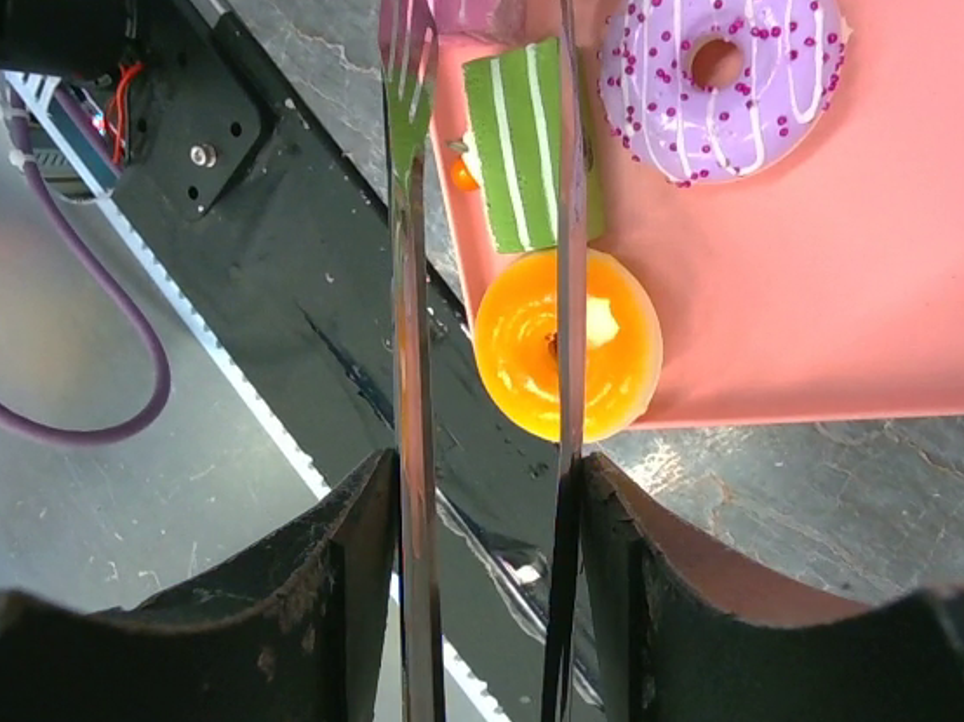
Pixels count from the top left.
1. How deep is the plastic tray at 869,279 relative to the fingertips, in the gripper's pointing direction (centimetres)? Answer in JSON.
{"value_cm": 8.2}
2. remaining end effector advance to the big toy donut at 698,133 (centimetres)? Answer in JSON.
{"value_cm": 9.9}
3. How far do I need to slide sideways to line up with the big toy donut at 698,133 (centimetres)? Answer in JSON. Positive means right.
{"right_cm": 6.2}
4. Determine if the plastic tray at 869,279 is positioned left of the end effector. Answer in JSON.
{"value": false}
